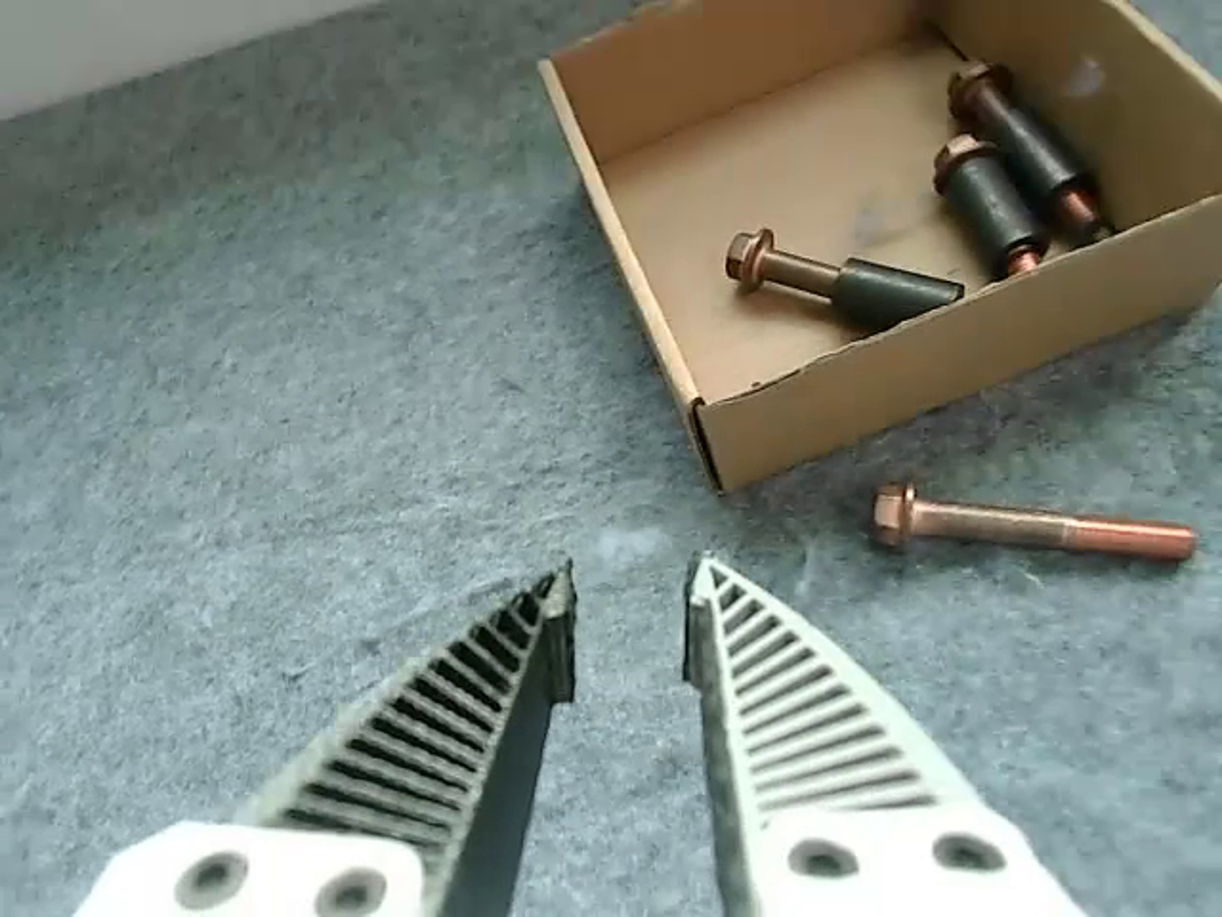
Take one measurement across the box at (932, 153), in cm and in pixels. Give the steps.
Physical size ≈ 15.4 cm
Opposite edges: (623, 276), (1185, 53)
Apparent size = √((1185 − 623)² + (276 − 53)²) = 605 px
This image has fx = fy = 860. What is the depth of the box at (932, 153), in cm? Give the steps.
Distance = focal length × physical size / apparent size = 860 × 15.4 / 605 = 21.9 cm
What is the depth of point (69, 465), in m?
0.331
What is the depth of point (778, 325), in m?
0.273
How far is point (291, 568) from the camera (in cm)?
28.1
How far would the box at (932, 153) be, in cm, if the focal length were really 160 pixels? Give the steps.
Distance = focal length × physical size / apparent size = 160 × 15.4 / 605 = 4.1 cm
